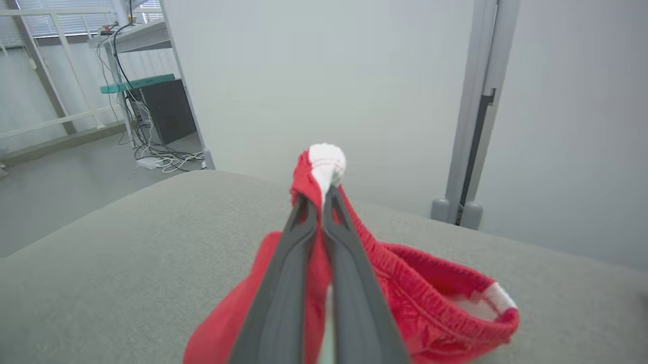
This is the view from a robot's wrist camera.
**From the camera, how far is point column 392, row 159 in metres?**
About 0.638 metres from the camera.

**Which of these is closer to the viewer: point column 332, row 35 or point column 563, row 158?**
Point column 563, row 158, I think.

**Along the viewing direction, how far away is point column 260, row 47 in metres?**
It's roughly 0.713 metres from the lens.

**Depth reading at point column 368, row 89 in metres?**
Looks like 0.595 metres.

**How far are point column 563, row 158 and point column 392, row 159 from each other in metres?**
It's about 0.335 metres.

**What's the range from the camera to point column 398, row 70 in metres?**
Roughly 0.543 metres.

